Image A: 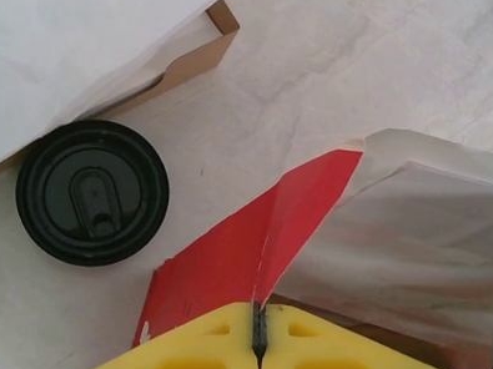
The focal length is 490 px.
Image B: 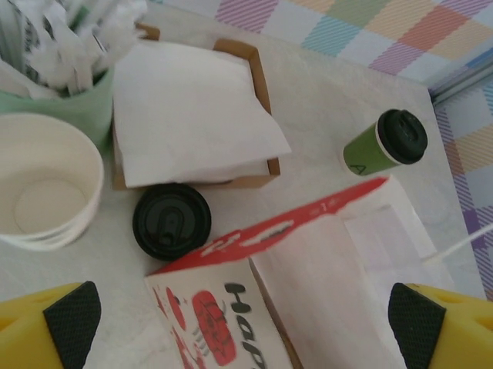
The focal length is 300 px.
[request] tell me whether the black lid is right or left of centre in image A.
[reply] left
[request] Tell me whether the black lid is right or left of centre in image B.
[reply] left
